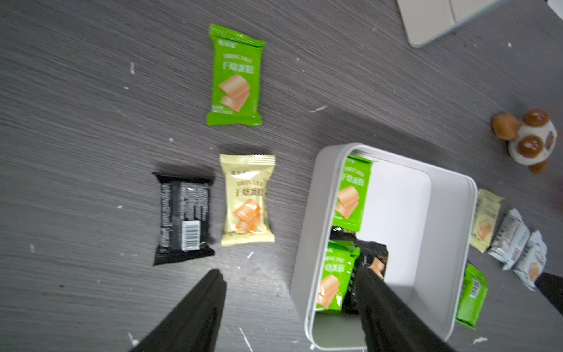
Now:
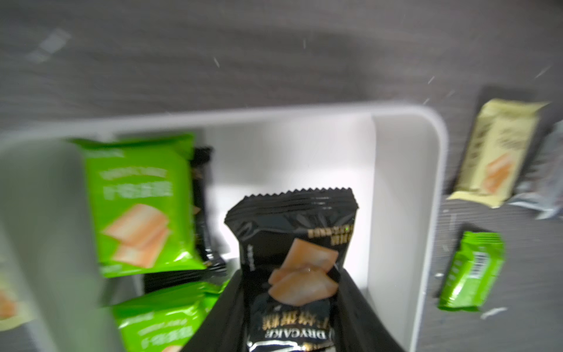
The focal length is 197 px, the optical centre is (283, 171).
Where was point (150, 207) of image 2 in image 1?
[354, 189]
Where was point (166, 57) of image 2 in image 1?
[356, 126]
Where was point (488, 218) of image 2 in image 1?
[478, 260]
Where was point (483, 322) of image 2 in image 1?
[473, 346]
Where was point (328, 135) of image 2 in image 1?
[410, 183]
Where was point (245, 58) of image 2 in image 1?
[385, 136]
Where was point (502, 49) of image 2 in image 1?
[484, 166]
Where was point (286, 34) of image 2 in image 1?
[402, 132]
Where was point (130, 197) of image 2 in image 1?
[349, 181]
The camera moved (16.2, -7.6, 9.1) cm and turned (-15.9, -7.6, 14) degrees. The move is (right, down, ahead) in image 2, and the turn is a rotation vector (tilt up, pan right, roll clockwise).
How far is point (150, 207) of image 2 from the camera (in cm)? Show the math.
Match in image 1: (354, 189)
Lens distortion: small
Corrected for the turn = (354, 189) rotated by (15.9, 7.6, -14) degrees = (383, 111)
Parallax in x = 383 - 150 = 233 px
Pixels from centre = 383 - 283 = 100 px
Depth = (focal length × move right - pixels from centre × move ahead) / parallax = (197 × 16.2 - 100 × 9.1) / 233 = (3191.4 - 910) / 233 = 2281.4 / 233 = 9.8 cm
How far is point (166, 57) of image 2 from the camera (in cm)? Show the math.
Match in image 1: (356, 126)
Lens distortion: small, but non-square pixels can throw off triangulation
Depth ≈ 11.1 cm
